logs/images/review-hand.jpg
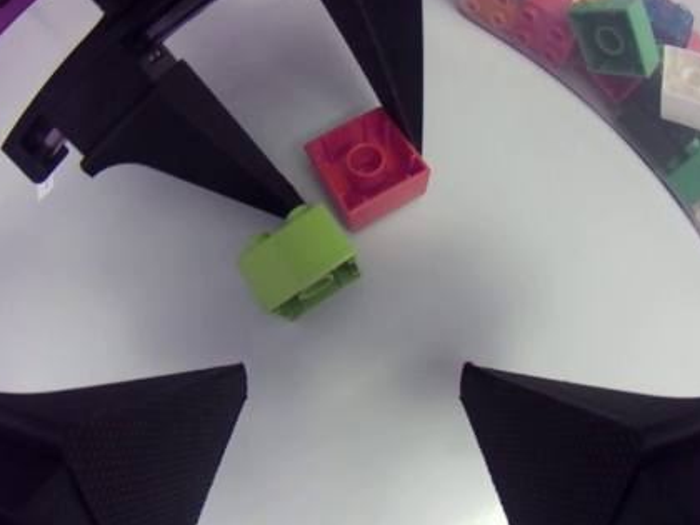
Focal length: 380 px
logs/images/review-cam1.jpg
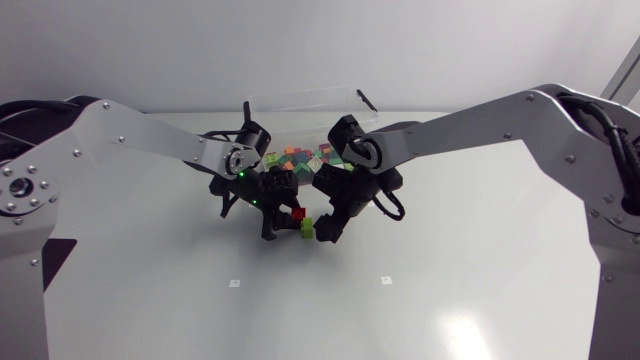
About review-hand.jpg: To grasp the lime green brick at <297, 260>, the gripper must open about 0.032 m.
